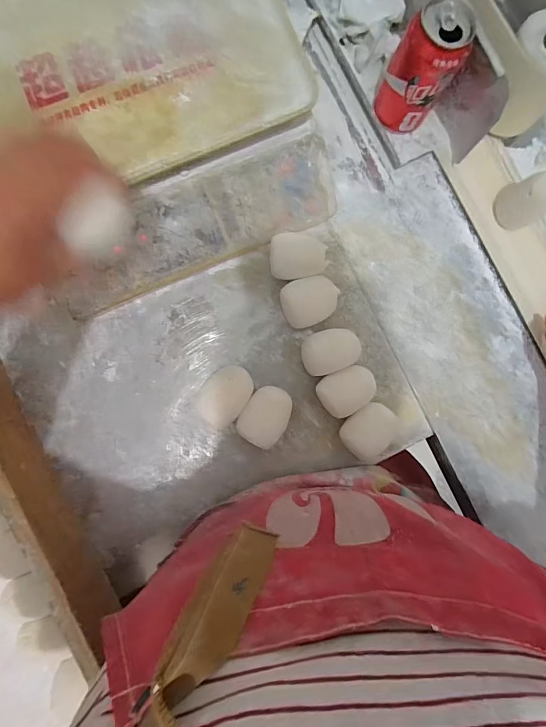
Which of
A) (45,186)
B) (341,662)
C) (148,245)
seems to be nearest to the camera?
(341,662)

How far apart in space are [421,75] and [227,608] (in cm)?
49.4

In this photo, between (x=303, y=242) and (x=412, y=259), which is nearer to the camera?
(x=303, y=242)

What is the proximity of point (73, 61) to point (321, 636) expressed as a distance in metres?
0.511

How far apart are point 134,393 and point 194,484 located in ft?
0.422

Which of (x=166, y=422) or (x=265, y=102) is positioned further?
(x=166, y=422)

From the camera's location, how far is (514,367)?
0.465 metres

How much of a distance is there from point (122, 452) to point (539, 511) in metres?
0.503

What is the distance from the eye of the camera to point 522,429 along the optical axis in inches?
18.07

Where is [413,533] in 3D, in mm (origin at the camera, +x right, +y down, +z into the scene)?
(103, 125, 278)

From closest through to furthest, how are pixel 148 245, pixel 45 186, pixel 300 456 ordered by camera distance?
pixel 45 186, pixel 148 245, pixel 300 456

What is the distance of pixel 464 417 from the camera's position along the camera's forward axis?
0.460m

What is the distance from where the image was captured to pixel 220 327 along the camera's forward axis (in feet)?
1.499

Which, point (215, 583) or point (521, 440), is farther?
point (521, 440)

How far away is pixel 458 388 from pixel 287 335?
220mm

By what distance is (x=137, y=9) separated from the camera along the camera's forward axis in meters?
0.371

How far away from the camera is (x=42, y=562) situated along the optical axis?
37.3 cm

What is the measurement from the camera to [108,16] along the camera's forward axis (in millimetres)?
369

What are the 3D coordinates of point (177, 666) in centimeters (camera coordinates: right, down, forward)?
(-4.5, 14.3, 18.0)

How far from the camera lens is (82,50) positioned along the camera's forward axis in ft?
1.207

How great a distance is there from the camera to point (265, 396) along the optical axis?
1.392 ft

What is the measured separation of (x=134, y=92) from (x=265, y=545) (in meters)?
0.418

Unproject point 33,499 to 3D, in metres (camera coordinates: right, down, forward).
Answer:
(-0.244, 0.139, 0.395)
